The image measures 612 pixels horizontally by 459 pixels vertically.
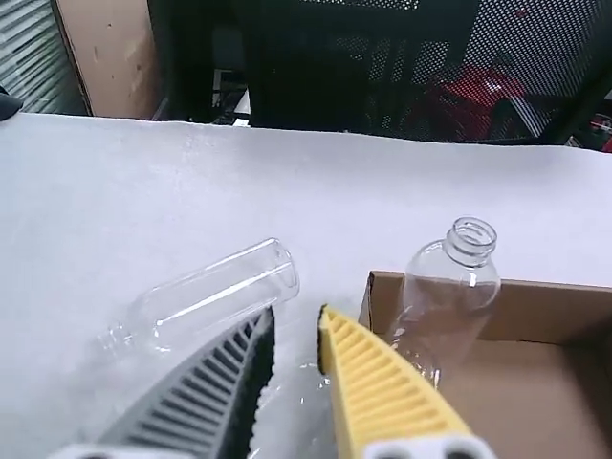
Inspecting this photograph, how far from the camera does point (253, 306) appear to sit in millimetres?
277

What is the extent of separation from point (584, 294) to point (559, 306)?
15mm

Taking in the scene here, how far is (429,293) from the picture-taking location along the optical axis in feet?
0.62

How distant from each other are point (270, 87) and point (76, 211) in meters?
0.31

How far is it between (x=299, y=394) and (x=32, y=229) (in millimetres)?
228

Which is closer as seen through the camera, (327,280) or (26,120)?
(327,280)

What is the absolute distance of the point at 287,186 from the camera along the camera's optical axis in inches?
14.72

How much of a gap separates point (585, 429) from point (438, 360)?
9.0 centimetres

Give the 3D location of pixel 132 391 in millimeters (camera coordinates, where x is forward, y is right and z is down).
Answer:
(231, -93, 86)

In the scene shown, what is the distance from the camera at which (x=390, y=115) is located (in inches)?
22.67

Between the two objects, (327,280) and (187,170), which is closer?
(327,280)

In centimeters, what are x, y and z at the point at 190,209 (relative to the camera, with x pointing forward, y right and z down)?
(34.1, -9.2, -1.5)

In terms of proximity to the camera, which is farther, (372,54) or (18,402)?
(372,54)

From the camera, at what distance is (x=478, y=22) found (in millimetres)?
474

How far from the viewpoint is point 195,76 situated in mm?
1510

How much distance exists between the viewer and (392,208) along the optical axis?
14.26 inches

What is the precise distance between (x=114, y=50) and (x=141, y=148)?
2.345 ft

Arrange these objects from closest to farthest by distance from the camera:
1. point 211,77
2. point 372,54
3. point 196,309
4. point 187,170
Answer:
point 196,309
point 187,170
point 372,54
point 211,77

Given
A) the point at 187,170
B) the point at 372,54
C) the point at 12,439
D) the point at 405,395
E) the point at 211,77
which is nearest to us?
the point at 405,395

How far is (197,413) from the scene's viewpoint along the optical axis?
3.46 inches

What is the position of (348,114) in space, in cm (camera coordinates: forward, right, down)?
(57.9, 5.6, -15.5)

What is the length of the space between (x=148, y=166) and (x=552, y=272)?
1.106 ft

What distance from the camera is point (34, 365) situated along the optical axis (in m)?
0.24
